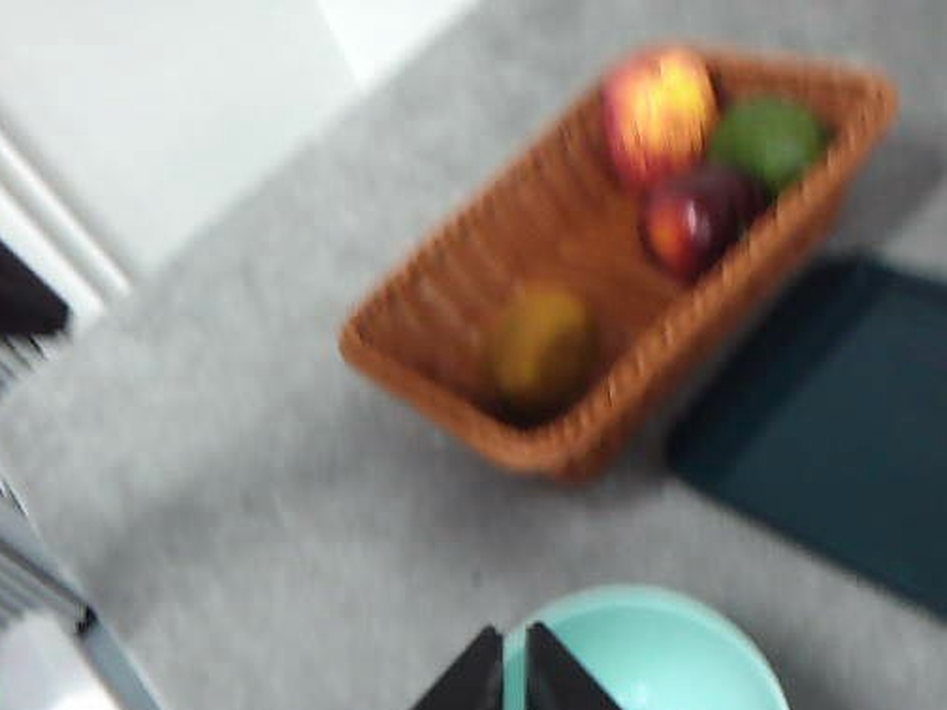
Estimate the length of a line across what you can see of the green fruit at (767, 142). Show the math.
Physical size ≈ 4.7 cm
Edges: (748, 173), (793, 102)
Size in the image = sqrt((793 - 748)^2 + (173 - 102)^2) = 84 px
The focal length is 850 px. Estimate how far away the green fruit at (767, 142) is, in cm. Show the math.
Distance from the camera = focal length * physical size / size in the image = 850 * 4.7 / 84 = 47.6 cm
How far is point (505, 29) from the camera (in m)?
0.802
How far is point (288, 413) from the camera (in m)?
0.557
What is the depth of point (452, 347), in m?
0.525
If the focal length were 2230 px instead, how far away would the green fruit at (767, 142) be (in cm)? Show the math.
Distance from the camera = focal length * physical size / size in the image = 2230 * 4.7 / 84 = 124.8 cm
